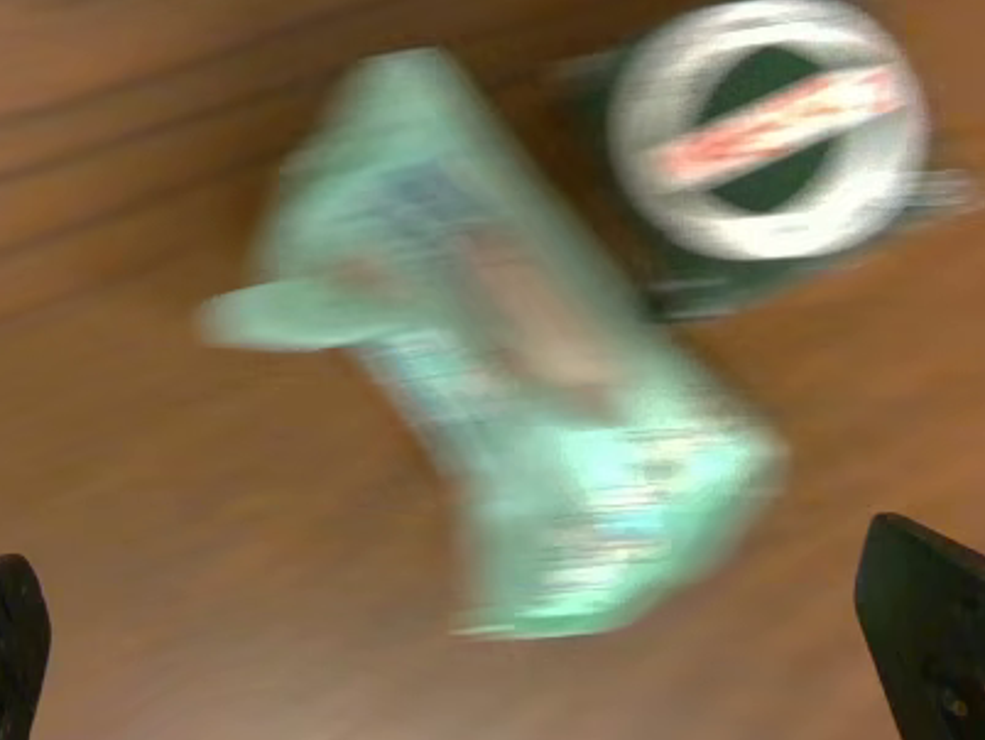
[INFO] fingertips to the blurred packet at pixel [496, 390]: 0.07 m
